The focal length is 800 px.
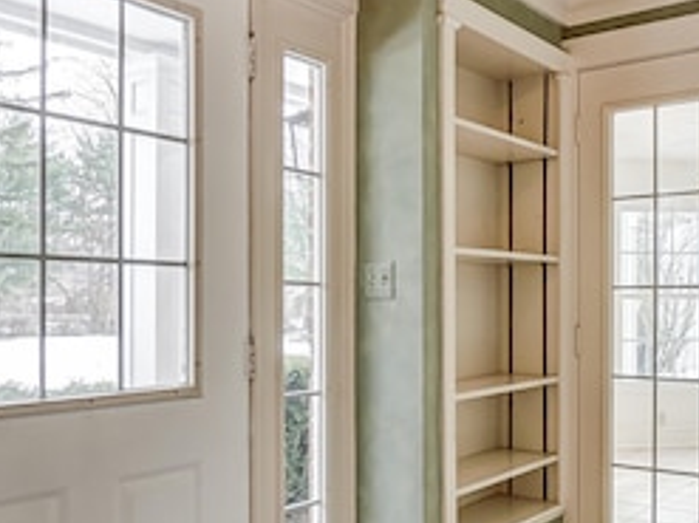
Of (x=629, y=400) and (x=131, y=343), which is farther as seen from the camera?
(x=629, y=400)

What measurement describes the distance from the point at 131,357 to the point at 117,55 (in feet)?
2.38

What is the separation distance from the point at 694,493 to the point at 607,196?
1.16 m

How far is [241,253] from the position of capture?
87.5 inches

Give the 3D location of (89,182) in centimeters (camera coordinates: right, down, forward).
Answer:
(-58, -18, 191)

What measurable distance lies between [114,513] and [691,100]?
2.33 m

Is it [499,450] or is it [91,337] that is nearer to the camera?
[91,337]

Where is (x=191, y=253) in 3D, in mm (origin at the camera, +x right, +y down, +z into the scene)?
(-394, -16, 2104)

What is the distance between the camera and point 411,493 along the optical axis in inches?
94.3

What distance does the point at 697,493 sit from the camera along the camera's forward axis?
2735 mm

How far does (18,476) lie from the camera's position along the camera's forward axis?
1.76 metres

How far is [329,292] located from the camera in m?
2.50

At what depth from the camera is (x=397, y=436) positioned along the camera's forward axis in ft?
8.00

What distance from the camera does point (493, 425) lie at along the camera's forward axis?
123 inches

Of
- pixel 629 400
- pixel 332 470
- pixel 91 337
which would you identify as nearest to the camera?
pixel 91 337

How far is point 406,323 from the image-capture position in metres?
2.43

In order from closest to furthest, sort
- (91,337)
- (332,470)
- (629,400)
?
(91,337) → (332,470) → (629,400)

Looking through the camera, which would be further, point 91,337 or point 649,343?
point 649,343

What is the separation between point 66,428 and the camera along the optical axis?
185cm

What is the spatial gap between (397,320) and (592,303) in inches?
38.6

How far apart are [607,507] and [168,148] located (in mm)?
2103

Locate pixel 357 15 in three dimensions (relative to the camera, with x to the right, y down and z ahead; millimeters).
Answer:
(42, -782, 2600)

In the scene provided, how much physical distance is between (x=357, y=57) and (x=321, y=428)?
1181 mm
